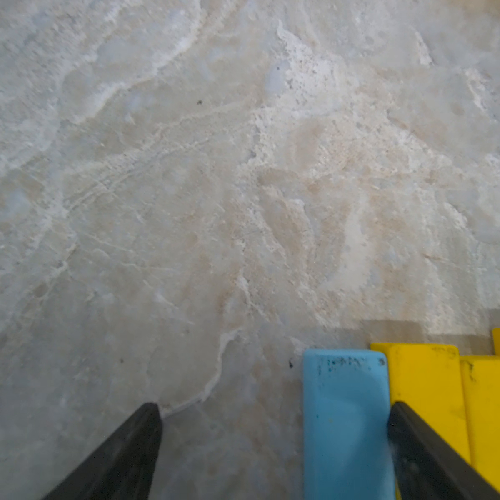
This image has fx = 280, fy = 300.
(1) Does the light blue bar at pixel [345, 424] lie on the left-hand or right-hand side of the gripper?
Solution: I'm going with right.
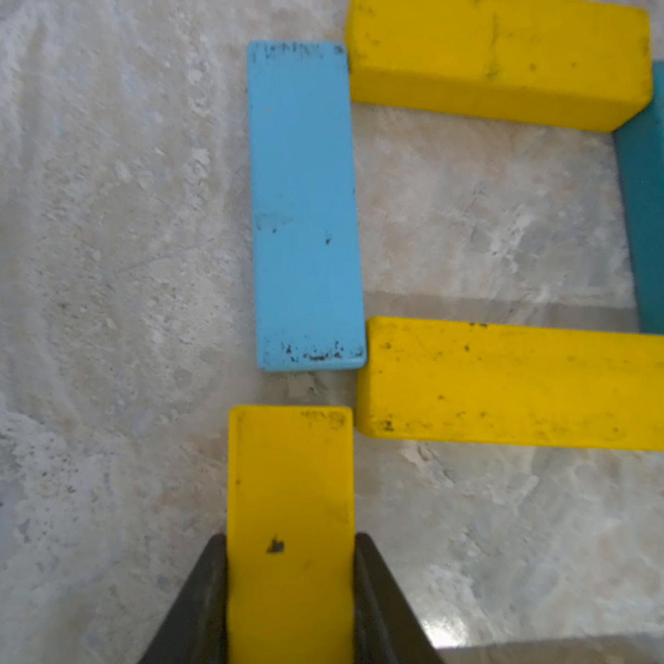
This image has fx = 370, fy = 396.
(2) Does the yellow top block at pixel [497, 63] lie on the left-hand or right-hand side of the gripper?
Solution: I'm going with right.
